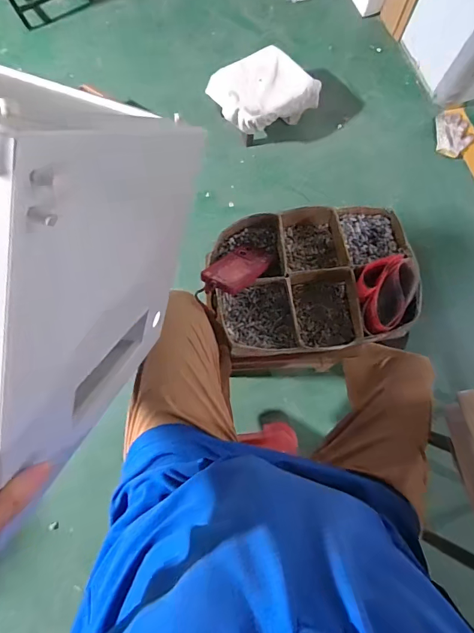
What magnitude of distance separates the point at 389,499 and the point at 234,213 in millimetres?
971

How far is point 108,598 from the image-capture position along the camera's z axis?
414 mm

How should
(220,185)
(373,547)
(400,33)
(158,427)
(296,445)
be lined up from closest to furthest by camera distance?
(373,547), (158,427), (296,445), (220,185), (400,33)

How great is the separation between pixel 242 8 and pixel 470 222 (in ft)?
4.07

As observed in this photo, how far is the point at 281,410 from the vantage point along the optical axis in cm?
111.0

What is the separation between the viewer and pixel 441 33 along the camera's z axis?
3.968 feet

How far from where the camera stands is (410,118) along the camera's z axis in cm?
132.3

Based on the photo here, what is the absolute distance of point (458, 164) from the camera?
126.7 cm

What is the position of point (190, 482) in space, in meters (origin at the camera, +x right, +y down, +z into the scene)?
(-0.055, 0.195, 0.498)

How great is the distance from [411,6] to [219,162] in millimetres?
993

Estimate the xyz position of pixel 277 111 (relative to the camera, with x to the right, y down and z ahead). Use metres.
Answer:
(0.132, -0.662, 1.126)

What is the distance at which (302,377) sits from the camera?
114.2cm

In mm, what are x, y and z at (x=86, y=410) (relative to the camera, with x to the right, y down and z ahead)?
(-142, 85, 384)

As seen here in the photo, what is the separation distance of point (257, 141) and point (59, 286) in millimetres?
1219

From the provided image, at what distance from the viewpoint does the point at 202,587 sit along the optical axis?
0.29 metres

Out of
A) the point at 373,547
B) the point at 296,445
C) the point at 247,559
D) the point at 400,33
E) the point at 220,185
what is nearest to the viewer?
the point at 247,559

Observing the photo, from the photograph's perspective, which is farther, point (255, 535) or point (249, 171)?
point (249, 171)

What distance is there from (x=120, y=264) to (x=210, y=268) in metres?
0.34

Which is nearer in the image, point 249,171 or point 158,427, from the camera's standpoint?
point 158,427

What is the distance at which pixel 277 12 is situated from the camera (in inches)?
55.59

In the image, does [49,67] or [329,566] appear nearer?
[329,566]

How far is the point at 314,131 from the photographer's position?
1.32 m

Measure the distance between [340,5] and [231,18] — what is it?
0.48 meters
